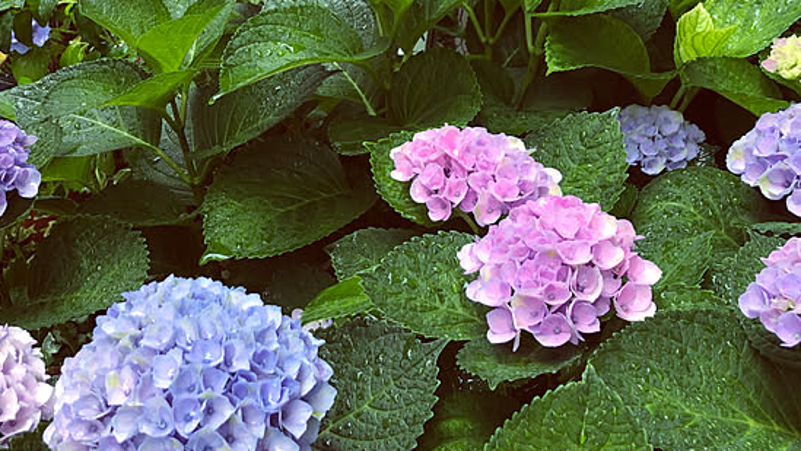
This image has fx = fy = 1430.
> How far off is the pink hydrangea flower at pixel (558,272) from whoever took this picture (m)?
0.975 m
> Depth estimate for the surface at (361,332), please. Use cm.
101.2 cm
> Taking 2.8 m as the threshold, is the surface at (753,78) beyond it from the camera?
no
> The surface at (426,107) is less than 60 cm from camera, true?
no
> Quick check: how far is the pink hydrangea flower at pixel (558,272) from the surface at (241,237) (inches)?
12.8 in
